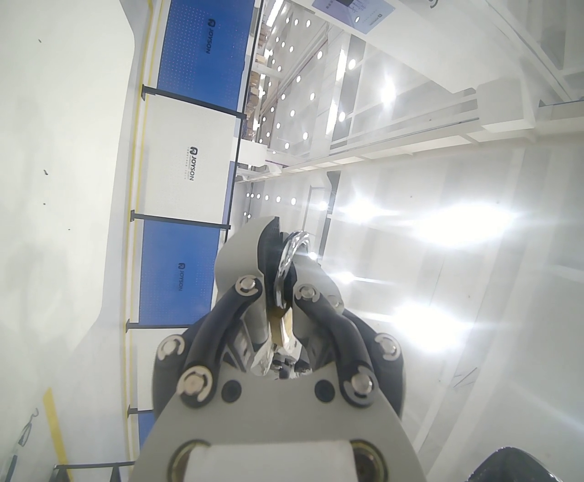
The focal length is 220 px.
For this image, determine the depth of the spot at pixel (235, 264).
Options: 0.2 m | 0.1 m

0.1 m

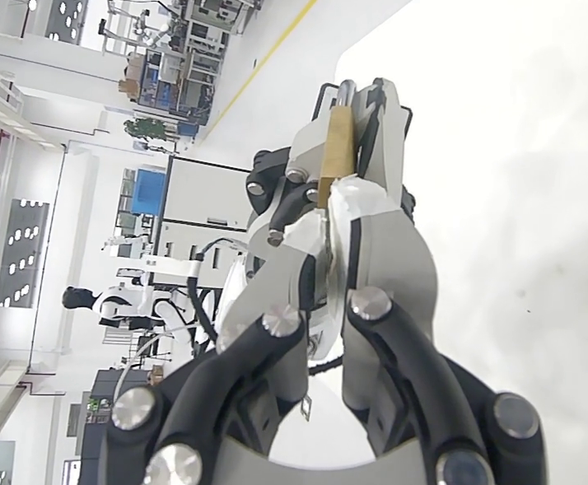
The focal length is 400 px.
For this image, determine the depth of the spot at pixel (530, 176).
Options: 1.6 m | 0.7 m | 0.3 m | 3.5 m

0.3 m

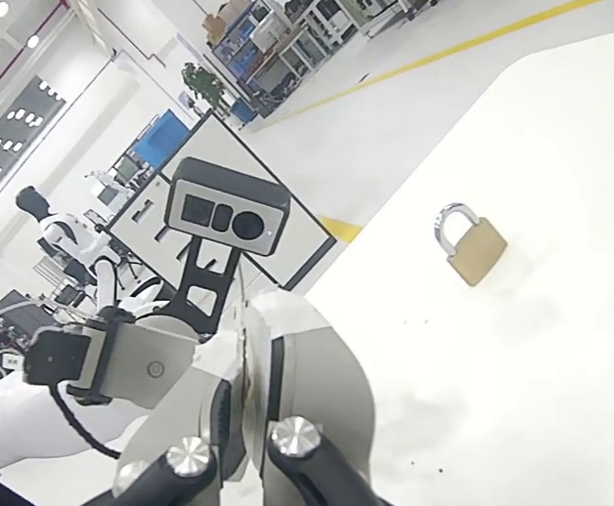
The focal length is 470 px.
For this image, determine the depth of the small brass padlock seen at (475, 247).
Options: 0.2 m | 0.1 m | 0.7 m | 0.4 m

0.4 m

